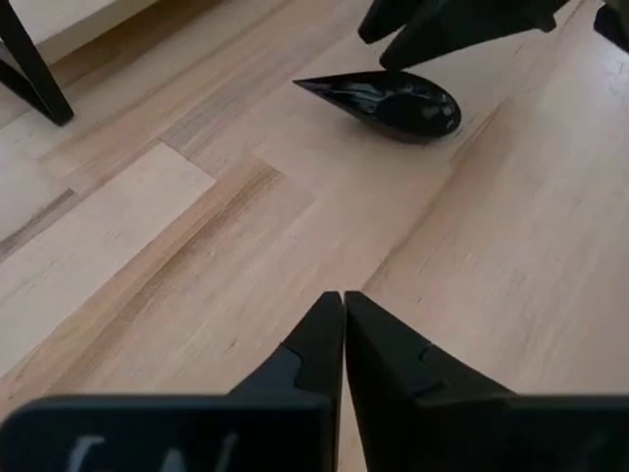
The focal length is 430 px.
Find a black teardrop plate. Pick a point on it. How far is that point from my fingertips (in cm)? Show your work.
Where the fingertips would meet: pixel (345, 315), depth ≈ 11.0 cm
Black teardrop plate: pixel (391, 98), depth ≈ 22.6 cm
Forward = object depth − fingertip depth = 22.6 − 11.0 = 11.6 cm
Right of the fingertips ≈ 3.5 cm
Down from the fingertips ≈ -9.5 cm
Straight-line distance = √(forward² + right² + down²) = √(11.6² + 3.5² + (-9.5)²) = 15.4 cm
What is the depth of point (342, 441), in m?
0.17
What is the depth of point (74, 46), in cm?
21.4
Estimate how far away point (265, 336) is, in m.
0.19
